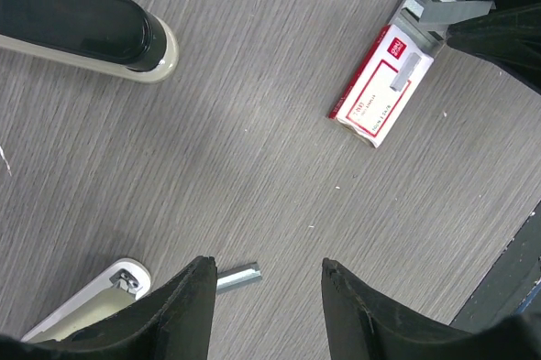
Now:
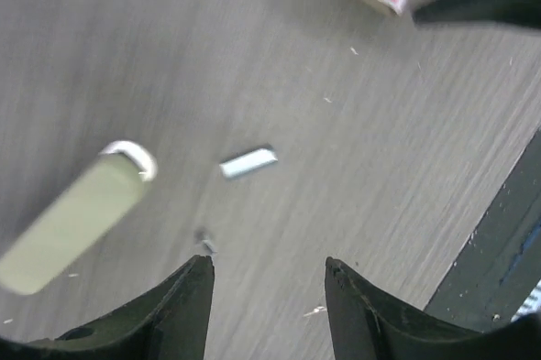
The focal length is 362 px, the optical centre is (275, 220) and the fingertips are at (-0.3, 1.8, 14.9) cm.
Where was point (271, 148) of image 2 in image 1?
[257, 266]
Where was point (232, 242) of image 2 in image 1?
[218, 341]
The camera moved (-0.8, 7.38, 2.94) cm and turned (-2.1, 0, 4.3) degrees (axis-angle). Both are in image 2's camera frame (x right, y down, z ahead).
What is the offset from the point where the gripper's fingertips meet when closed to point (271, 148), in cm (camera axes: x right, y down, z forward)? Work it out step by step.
Match in image 1: (257, 266)
Lens distortion: small
With the camera's turn undone = (257, 266) rotated by (2.1, 0, -4.3) degrees = (260, 254)
Disparity in y = 254 - 148 = 106 px
Pixels from centre = 254 - 220 = 34 px
Depth = (focal length * move down - pixels from centre * move ahead) / disparity = (362 * 7.38 - 34 * 2.94) / 106 = (2671.56 - 99.96) / 106 = 2571.6 / 106 = 24.3 cm
Right of the camera = (x - centre x) * depth / focal length = (271 - 275) * 24.3 / 362 = -0.3 cm
Down from the camera = (y - centre y) * depth / focal length = (148 - 220) * 24.3 / 362 = -4.8 cm
Offset = (right, down, depth) - fingertips = (-0.3, -4.8, 24.3) - (-0.3, 1.8, 14.9) = (0.0, -6.6, 9.4) cm
Would closing now pinch that exact spot? no
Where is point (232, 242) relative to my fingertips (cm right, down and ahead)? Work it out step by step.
Match in image 1: (218, 341)
Lens distortion: small
With the camera's turn undone = (218, 341) rotated by (2.1, 0, -4.3) degrees = (227, 330)
Disparity in y = 330 - 242 = 88 px
Pixels from centre = 330 - 220 = 110 px
Depth = (focal length * move down - pixels from centre * move ahead) / disparity = (362 * 7.38 - 110 * 2.94) / 88 = (2671.56 - 323.4) / 88 = 2348.16 / 88 = 26.7 cm
Right of the camera = (x - centre x) * depth / focal length = (232 - 275) * 26.7 / 362 = -3.2 cm
Down from the camera = (y - centre y) * depth / focal length = (242 - 220) * 26.7 / 362 = 1.6 cm
Offset = (right, down, depth) - fingertips = (-3.2, 1.6, 26.7) - (-0.3, 1.8, 14.9) = (-2.9, -0.2, 11.8) cm
Would closing now pinch that exact spot? no
